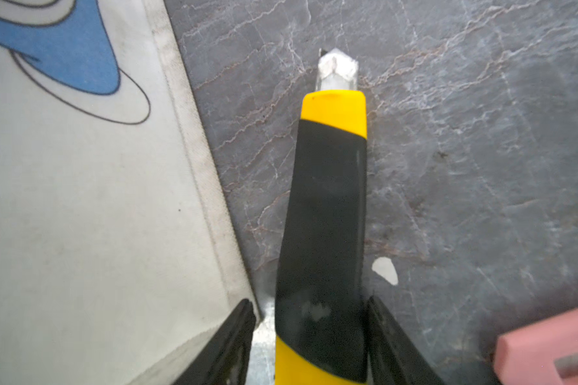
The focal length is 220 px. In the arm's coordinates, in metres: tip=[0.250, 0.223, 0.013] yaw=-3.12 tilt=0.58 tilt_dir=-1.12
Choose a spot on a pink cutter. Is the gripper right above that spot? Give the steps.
Pink cutter: at (528, 349)
Going straight down, the gripper lands at: (307, 313)
Gap right in the image ≈ 0.078 m
Gap up in the image ≈ -0.002 m
Image right, in the arm's axes = (cos(yaw), sin(yaw)) = (cos(-3.12), sin(-3.12)) = (-1.000, -0.022)
Image up, in the arm's axes = (-sin(yaw), cos(yaw)) = (0.022, -1.000)
Move = gap right * image right + gap up * image up = 0.078 * (-1.000, -0.022) + (-0.002) * (0.022, -1.000) = (-0.078, 0.000) m
Target = tip + move = (0.250, 0.223) + (-0.078, 0.000) = (0.172, 0.223) m
Length of the move = sqrt((-0.078)^2 + 0.000^2) = 0.078 m
Lined up (within 0.02 m)? 0.078 >= 0.02, so no
